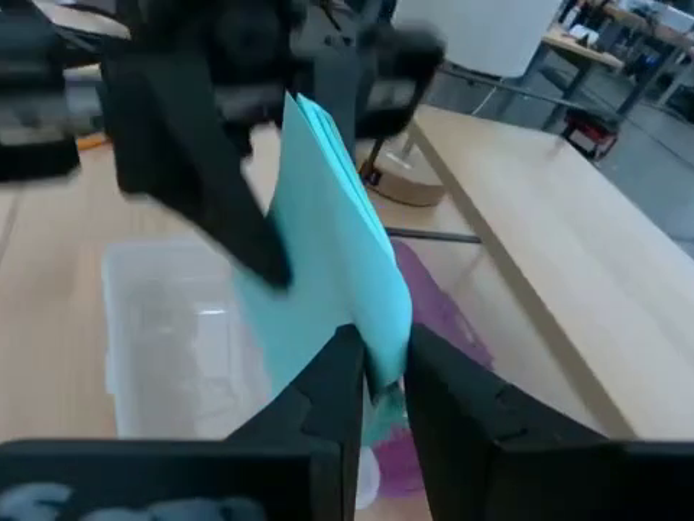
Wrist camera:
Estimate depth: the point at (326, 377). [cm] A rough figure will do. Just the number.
8
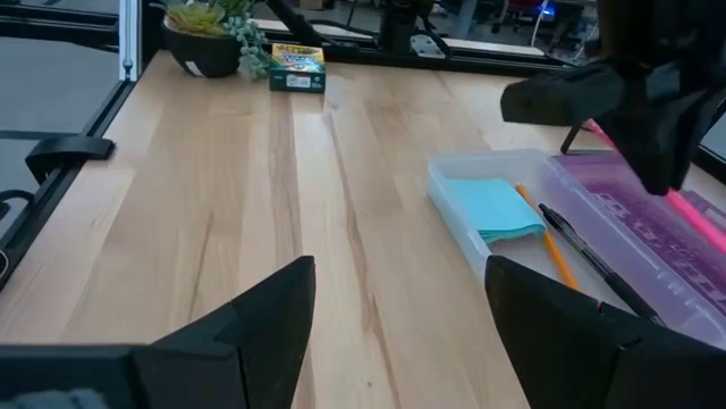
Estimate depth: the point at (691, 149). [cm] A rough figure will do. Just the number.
22
